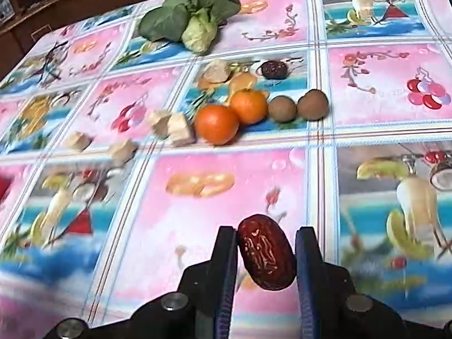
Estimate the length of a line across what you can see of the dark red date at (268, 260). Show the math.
Actual span ≈ 2.9 cm
Endpoints: (250, 216), (281, 289)
Span in the image = sqrt((281 - 250)^2 + (289 - 216)^2) = 79 px
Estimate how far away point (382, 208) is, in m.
0.20
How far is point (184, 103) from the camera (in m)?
0.32
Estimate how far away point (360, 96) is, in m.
0.28
